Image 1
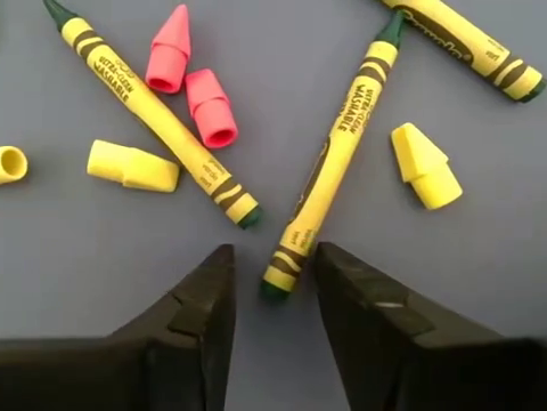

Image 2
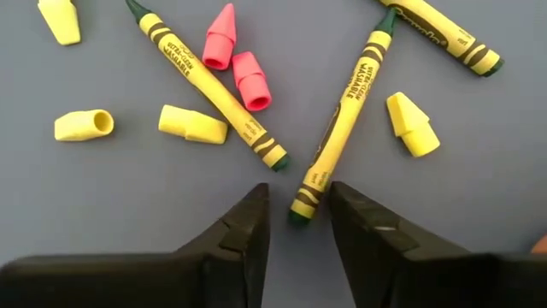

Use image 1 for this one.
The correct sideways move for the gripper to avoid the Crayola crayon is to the left.
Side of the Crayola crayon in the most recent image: right.
